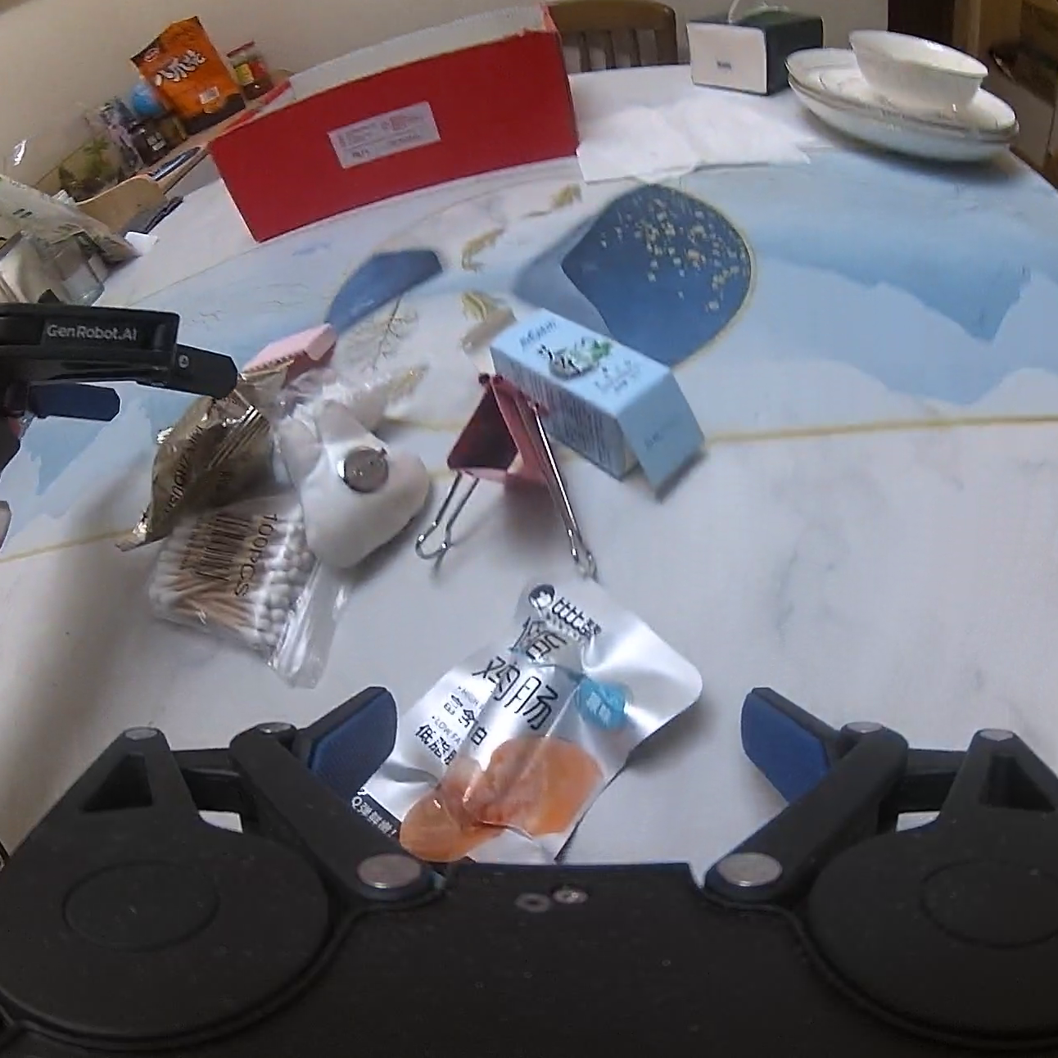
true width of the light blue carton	4 cm
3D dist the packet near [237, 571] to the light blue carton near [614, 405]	15 cm
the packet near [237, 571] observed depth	21 cm
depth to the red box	34 cm
